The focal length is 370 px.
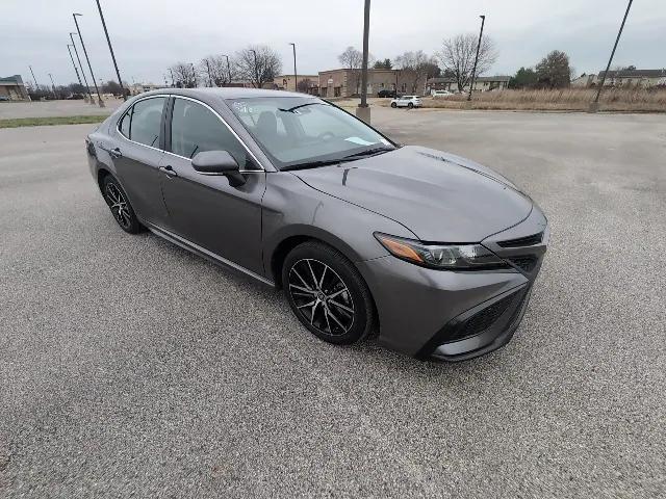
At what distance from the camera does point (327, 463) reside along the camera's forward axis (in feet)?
5.70

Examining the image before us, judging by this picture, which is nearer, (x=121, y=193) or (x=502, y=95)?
(x=121, y=193)

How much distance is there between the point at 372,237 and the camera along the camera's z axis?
1.97 m

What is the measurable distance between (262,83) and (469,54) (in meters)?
39.8

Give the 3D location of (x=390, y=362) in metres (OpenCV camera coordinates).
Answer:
(0.36, 0.71, 2.32)

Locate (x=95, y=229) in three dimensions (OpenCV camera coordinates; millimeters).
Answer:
(-2942, -251, 4551)

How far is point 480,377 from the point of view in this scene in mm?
2201

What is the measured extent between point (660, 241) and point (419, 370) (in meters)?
3.68

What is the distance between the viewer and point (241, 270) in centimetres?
280

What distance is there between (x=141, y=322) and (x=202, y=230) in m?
0.83

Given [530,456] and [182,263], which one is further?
[182,263]

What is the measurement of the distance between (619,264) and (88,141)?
5.87 meters

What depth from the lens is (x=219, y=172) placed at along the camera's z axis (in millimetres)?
2383

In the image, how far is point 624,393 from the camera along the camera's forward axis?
6.83 feet

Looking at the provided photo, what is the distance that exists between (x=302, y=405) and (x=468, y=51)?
82.9 metres

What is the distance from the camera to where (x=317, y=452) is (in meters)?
1.79

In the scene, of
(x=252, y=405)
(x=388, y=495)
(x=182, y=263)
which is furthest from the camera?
(x=182, y=263)

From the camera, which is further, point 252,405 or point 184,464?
point 252,405

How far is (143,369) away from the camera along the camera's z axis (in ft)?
7.55

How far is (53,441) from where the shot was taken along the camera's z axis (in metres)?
1.84

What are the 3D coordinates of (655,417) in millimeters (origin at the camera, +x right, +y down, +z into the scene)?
(1694, 884, 1935)

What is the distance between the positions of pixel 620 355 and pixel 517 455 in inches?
46.8

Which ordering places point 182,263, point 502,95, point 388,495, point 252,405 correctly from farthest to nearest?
1. point 502,95
2. point 182,263
3. point 252,405
4. point 388,495
